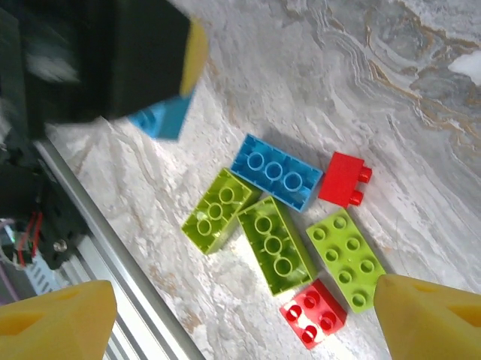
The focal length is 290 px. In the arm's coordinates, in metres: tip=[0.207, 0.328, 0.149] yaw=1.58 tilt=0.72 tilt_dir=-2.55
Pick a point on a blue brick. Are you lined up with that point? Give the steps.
Blue brick: at (279, 174)
Spot straight below the gripper: (320, 252)
Gap right in the picture ≈ -0.023 m
Gap up in the picture ≈ 0.055 m
Picture right, in the arm's axes = (cos(yaw), sin(yaw)) = (cos(1.58), sin(1.58)) = (-0.009, 1.000)
Picture up, in the arm's axes = (-sin(yaw), cos(yaw)) = (-1.000, -0.009)
Move = gap right × picture right + gap up × picture up = -0.023 × (-0.009, 1.000) + 0.055 × (-1.000, -0.009) = (-0.055, -0.023) m
Target = tip + move = (0.207, 0.328) + (-0.055, -0.023) = (0.152, 0.305) m
Length of the move = √((-0.055)² + (-0.023)²) = 0.060 m
Lined up (within 0.02 m)? 0.060 ≥ 0.02, so no
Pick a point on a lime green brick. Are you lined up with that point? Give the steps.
Lime green brick: at (349, 259)
Spot straight below the gripper: (320, 252)
Gap right in the picture ≈ 0.019 m
Gap up in the picture ≈ -0.004 m
Picture right, in the arm's axes = (cos(yaw), sin(yaw)) = (cos(1.58), sin(1.58)) = (-0.009, 1.000)
Picture up, in the arm's axes = (-sin(yaw), cos(yaw)) = (-1.000, -0.009)
Move = gap right × picture right + gap up × picture up = 0.019 × (-0.009, 1.000) + (-0.004) × (-1.000, -0.009) = (0.004, 0.019) m
Target = tip + move = (0.207, 0.328) + (0.004, 0.019) = (0.211, 0.347) m
Length of the move = √(0.004² + 0.019²) = 0.019 m
Lined up (within 0.02 m)? 0.019 < 0.02, so yes
